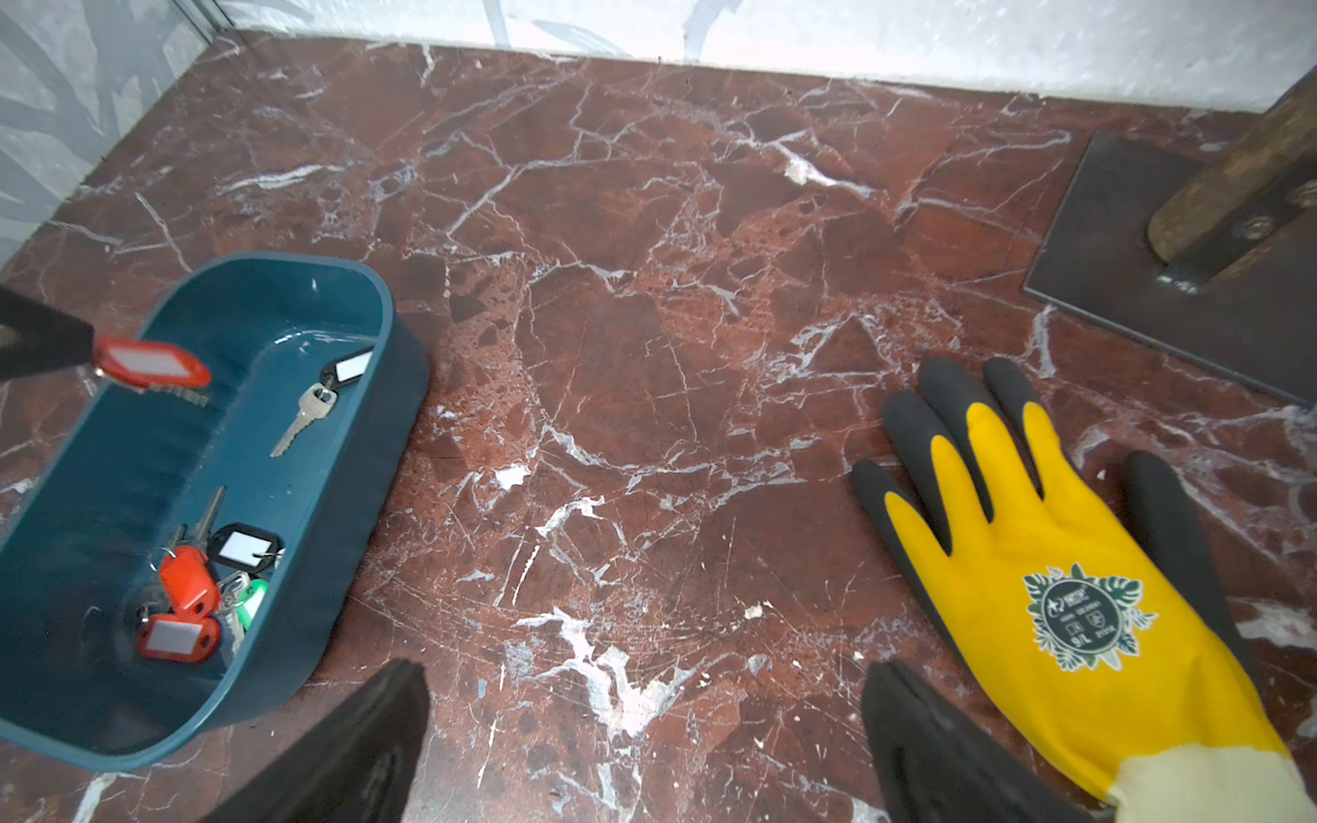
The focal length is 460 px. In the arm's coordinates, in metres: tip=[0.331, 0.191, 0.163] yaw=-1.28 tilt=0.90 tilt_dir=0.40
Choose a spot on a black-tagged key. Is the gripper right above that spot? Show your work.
Black-tagged key: pixel (345, 370)
Going straight down, the gripper lands at: (689, 659)
Offset right in the image ≈ -0.235 m
Offset up in the image ≈ 0.168 m
Image right, in the arm's axes = (cos(yaw), sin(yaw)) = (cos(-1.28), sin(-1.28)) = (0.287, -0.958)
Image up, in the arm's axes = (-sin(yaw), cos(yaw)) = (0.958, 0.287)
Move = offset right × image right + offset up × image up = -0.235 × (0.287, -0.958) + 0.168 × (0.958, 0.287) = (0.093, 0.273) m
Target = tip + move = (0.331, 0.191) + (0.093, 0.273) = (0.424, 0.464) m
Distance to move = √(0.093² + 0.273²) = 0.288 m
Lined up (within 0.02 m)? 0.288 ≥ 0.02, so no
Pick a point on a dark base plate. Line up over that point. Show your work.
Dark base plate: pixel (1113, 284)
Going straight down, the gripper lands at: (689, 659)
Offset right in the image ≈ 0.265 m
Offset up in the image ≈ 0.193 m
Image right, in the arm's axes = (cos(yaw), sin(yaw)) = (cos(-1.28), sin(-1.28)) = (0.287, -0.958)
Image up, in the arm's axes = (-sin(yaw), cos(yaw)) = (0.958, 0.287)
Move = offset right × image right + offset up × image up = 0.265 × (0.287, -0.958) + 0.193 × (0.958, 0.287) = (0.261, -0.198) m
Target = tip + move = (0.331, 0.191) + (0.261, -0.198) = (0.592, -0.007) m
Distance to move = √(0.261² + (-0.198)²) = 0.328 m
Lined up before the move (within 0.02 m)? 0.328 ≥ 0.02, so no
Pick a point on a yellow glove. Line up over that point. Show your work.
Yellow glove: pixel (1090, 653)
Going straight down, the gripper lands at: (689, 659)
Offset right in the image ≈ 0.171 m
Offset up in the image ≈ 0.003 m
Image right, in the arm's axes = (cos(yaw), sin(yaw)) = (cos(-1.28), sin(-1.28)) = (0.287, -0.958)
Image up, in the arm's axes = (-sin(yaw), cos(yaw)) = (0.958, 0.287)
Move = offset right × image right + offset up × image up = 0.171 × (0.287, -0.958) + 0.003 × (0.958, 0.287) = (0.052, -0.163) m
Target = tip + move = (0.331, 0.191) + (0.052, -0.163) = (0.383, 0.028) m
Distance to move = √(0.052² + (-0.163)²) = 0.171 m
Lined up before the move (within 0.02 m)? 0.171 ≥ 0.02, so no
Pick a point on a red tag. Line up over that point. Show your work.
Red tag: pixel (185, 575)
Going straight down, the gripper lands at: (689, 659)
Offset right in the image ≈ -0.300 m
Offset up in the image ≈ 0.039 m
Image right, in the arm's axes = (cos(yaw), sin(yaw)) = (cos(-1.28), sin(-1.28)) = (0.287, -0.958)
Image up, in the arm's axes = (-sin(yaw), cos(yaw)) = (0.958, 0.287)
Move = offset right × image right + offset up × image up = -0.300 × (0.287, -0.958) + 0.039 × (0.958, 0.287) = (-0.049, 0.299) m
Target = tip + move = (0.331, 0.191) + (-0.049, 0.299) = (0.282, 0.490) m
Distance to move = √((-0.049)² + 0.299²) = 0.303 m
Lined up before the move (within 0.02 m)? 0.303 ≥ 0.02, so no
